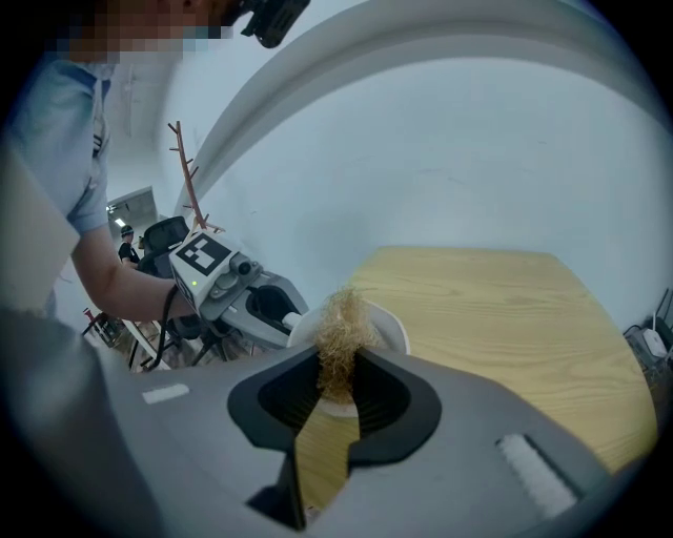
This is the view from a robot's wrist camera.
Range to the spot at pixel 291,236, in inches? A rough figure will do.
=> 31 in
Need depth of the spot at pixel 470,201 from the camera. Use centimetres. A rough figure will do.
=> 36 cm
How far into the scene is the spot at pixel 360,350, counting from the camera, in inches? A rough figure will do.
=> 4 in
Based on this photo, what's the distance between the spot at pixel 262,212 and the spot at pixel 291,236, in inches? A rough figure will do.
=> 9 in
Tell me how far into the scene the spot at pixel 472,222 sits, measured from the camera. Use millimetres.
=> 387 mm
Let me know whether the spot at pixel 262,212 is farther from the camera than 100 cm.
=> no
